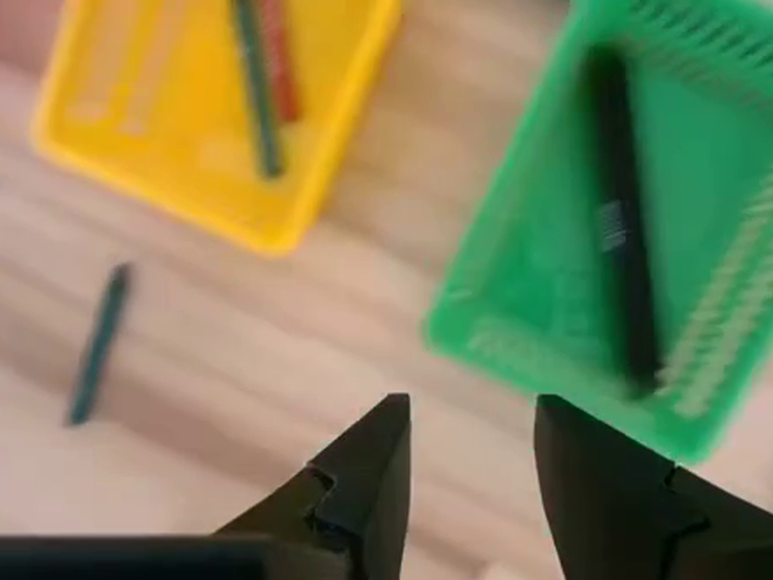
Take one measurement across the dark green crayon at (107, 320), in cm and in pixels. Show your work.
True span ≈ 9.0 cm
Opposite edges: (76, 425), (125, 262)
Span in the image = √((125 - 76)² + (425 - 262)²) = 170 px
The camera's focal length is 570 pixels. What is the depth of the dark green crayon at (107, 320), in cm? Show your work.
Depth = focal length · true span / span in the image = 570 · 9.0 / 170 = 30.2 cm
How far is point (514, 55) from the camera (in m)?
0.250
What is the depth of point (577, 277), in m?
0.255
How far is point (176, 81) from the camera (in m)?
0.261
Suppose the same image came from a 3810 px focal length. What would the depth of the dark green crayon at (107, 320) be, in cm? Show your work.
Depth = focal length · true span / span in the image = 3810 · 9.0 / 170 = 201.7 cm
